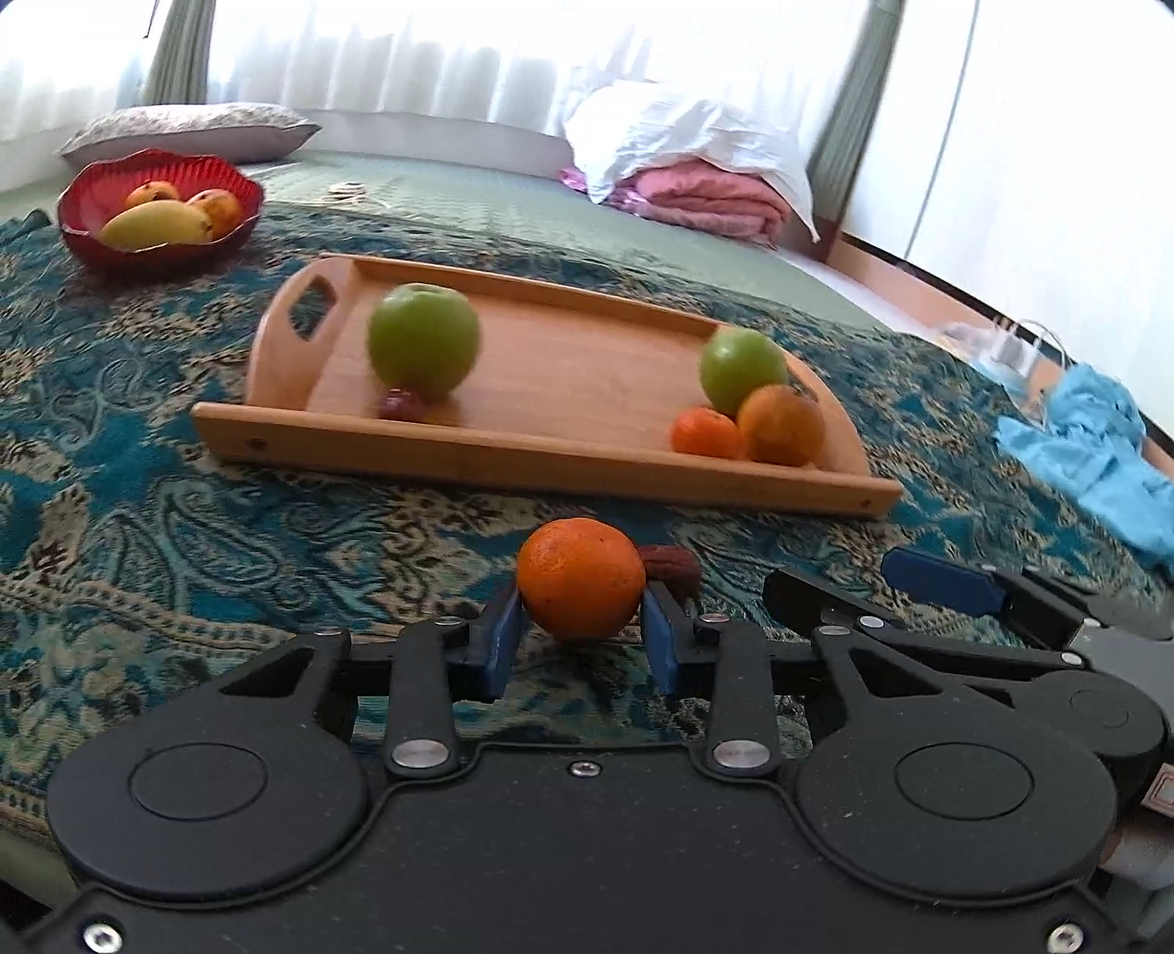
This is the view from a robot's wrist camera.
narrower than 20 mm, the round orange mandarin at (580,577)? Nope
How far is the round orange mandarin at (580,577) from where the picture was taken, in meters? The depth is 0.140 m.
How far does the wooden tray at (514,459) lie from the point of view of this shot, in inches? Roughly 9.0 in.
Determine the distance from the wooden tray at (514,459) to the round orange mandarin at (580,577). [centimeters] That's roughly 9.8 cm.
